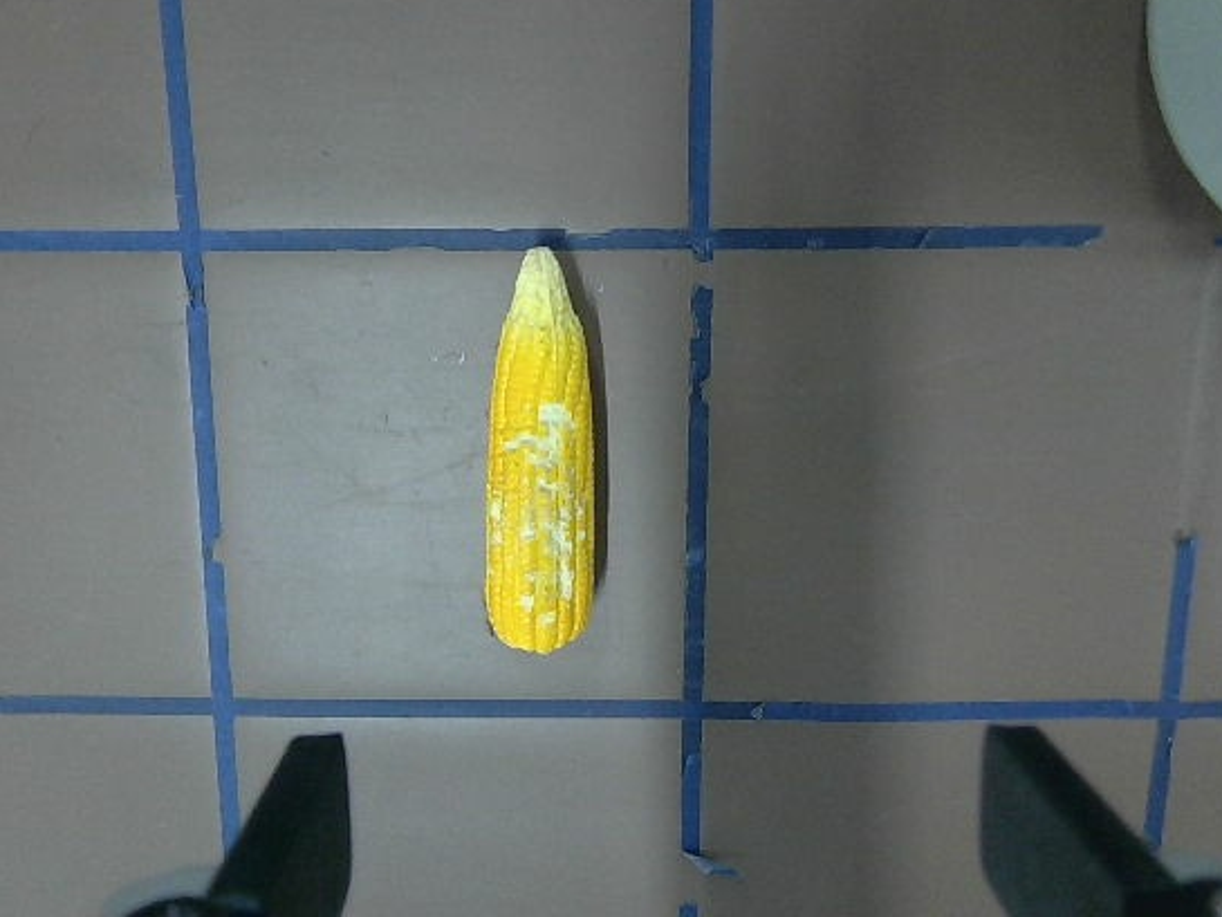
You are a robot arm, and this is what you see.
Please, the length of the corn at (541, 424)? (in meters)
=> 0.188 meters
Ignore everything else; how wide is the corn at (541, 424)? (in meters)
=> 0.048 meters
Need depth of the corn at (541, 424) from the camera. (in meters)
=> 0.457 meters
